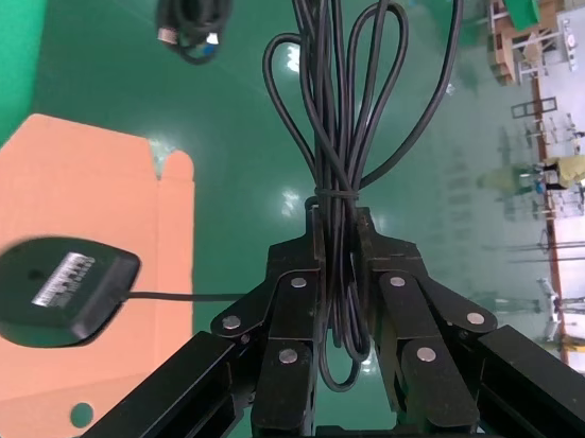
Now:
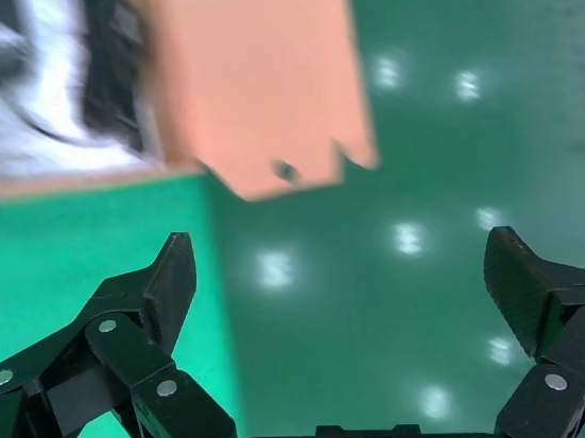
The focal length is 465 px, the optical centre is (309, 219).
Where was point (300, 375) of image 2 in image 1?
out of view
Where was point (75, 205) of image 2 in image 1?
out of view
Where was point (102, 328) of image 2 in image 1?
on the gripper
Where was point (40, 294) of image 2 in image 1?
out of view
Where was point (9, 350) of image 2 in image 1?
out of view
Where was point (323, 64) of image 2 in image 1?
[154, 292]
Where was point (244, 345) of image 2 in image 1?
out of view
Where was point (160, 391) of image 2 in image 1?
on the gripper
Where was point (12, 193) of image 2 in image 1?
out of view
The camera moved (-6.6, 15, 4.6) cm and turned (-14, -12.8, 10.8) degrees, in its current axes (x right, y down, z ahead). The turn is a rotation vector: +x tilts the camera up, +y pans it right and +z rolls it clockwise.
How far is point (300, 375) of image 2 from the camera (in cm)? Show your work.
Same point in image 1: out of view, so can't triangulate
Estimated depth: about 55.4 cm
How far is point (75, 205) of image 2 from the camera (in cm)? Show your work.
Same point in image 1: out of view, so can't triangulate
Estimated depth: about 40.8 cm
